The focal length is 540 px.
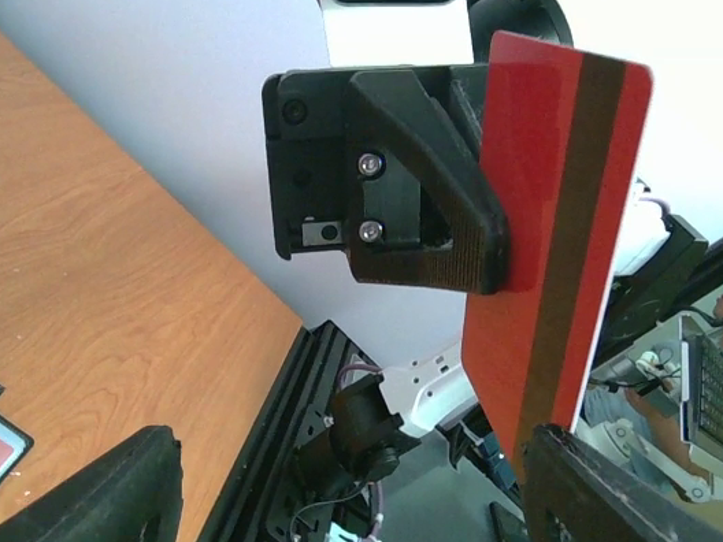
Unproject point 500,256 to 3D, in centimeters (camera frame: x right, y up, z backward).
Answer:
(2.8, 0.3, -11.0)

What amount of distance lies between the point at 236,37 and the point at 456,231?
2.362ft

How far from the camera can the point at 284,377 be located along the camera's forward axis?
27.27 inches

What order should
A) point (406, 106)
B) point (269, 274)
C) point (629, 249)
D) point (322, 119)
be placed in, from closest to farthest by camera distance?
point (406, 106) → point (322, 119) → point (629, 249) → point (269, 274)

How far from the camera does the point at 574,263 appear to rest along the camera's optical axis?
0.280 ft

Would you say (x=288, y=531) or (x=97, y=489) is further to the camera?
(x=288, y=531)

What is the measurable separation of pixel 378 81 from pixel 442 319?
729 mm

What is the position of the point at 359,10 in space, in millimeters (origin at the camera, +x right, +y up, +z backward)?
(-1, 84, -170)

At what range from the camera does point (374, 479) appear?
1.796ft

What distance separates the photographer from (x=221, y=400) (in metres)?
0.580

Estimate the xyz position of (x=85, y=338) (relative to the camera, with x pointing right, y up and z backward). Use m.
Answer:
(-0.261, -0.064, -0.496)

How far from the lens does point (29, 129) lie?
0.628 meters

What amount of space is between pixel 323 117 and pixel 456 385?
379 millimetres

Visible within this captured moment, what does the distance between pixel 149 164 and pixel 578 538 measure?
0.844 m

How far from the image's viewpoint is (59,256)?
0.538 metres

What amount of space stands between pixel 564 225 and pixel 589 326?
17 mm

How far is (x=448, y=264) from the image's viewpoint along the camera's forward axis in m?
0.129

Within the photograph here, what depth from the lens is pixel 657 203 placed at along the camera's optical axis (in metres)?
0.420

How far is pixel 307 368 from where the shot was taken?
0.747m

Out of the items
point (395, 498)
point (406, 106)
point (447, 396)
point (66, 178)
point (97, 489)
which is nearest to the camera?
point (97, 489)

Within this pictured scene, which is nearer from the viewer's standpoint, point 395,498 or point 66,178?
point 66,178

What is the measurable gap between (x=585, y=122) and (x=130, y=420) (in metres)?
0.492

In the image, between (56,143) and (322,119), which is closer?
(322,119)
